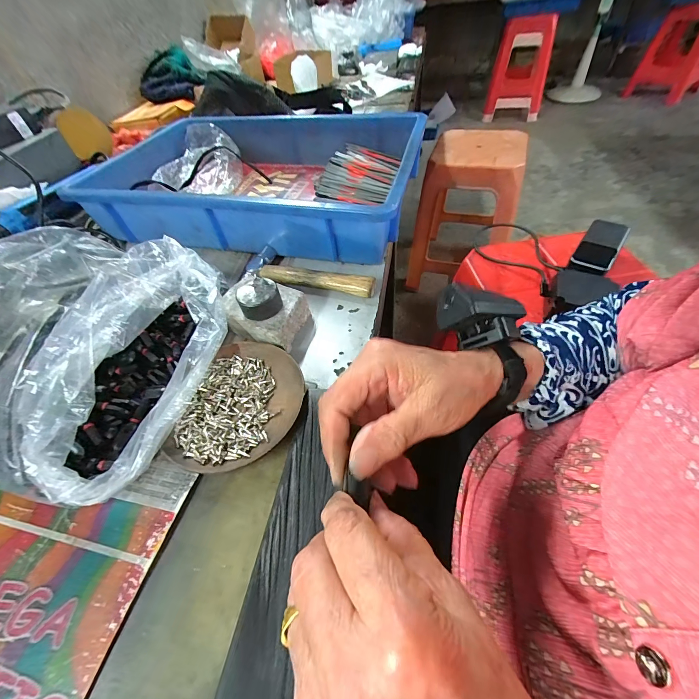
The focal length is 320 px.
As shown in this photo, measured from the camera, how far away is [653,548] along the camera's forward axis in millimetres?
146

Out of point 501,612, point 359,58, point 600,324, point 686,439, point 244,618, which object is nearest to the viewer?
point 686,439

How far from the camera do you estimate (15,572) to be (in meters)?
0.20

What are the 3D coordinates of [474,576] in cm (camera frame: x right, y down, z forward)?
(9.2, 16.7, 23.6)

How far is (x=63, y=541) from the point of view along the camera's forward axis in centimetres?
21.5

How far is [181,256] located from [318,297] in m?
0.14

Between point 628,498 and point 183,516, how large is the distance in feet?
0.86

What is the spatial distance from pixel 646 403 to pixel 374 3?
1494 mm

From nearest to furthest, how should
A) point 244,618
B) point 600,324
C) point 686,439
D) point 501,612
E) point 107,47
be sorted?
1. point 686,439
2. point 244,618
3. point 501,612
4. point 600,324
5. point 107,47

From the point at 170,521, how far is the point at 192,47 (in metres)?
1.09

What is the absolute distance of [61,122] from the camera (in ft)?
1.65

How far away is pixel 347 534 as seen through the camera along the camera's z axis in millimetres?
124

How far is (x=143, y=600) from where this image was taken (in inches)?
7.45

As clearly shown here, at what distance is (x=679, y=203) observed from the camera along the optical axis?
1.59 m

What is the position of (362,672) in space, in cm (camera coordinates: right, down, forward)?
(0.4, 9.5, 9.4)

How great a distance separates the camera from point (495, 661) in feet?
0.36

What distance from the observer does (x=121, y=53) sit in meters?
0.68

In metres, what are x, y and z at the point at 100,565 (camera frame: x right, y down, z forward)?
(-0.159, 0.137, 0.203)

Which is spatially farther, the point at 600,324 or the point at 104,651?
the point at 600,324

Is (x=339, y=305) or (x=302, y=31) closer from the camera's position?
(x=339, y=305)

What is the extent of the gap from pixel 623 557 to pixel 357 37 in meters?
1.46

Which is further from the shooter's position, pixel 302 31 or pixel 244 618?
pixel 302 31

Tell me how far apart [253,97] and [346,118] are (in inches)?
7.81
